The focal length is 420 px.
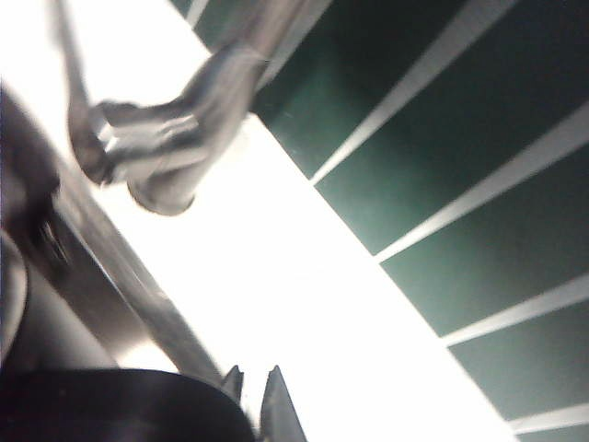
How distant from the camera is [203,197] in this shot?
0.332 m

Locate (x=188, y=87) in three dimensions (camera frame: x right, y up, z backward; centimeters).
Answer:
(-6.2, 7.3, -23.2)

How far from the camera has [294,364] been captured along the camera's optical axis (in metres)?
0.300

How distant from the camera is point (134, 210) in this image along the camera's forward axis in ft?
0.947

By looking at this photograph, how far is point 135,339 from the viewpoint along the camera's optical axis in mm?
252

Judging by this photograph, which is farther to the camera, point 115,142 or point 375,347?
point 375,347

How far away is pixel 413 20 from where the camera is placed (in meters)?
0.237

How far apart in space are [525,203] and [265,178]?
18.5 cm

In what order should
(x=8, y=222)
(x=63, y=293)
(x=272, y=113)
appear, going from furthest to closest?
(x=272, y=113)
(x=63, y=293)
(x=8, y=222)

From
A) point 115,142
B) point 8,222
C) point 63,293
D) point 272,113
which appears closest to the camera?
point 115,142

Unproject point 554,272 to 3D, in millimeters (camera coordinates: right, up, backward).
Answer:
(149, -31, -246)

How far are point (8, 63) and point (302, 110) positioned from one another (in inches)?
8.20

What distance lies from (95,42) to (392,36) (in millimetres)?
249

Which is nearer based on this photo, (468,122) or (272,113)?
(468,122)

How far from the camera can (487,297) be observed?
275 millimetres

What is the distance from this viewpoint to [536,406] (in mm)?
283

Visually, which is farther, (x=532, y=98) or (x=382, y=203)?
(x=382, y=203)

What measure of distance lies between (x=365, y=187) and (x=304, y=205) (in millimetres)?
55

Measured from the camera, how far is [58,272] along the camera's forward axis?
27.2cm

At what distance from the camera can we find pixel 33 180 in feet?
0.829

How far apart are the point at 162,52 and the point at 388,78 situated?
19.5cm

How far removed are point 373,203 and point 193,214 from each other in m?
0.135

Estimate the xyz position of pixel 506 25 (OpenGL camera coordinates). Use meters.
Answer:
(0.105, 0.099, -0.213)
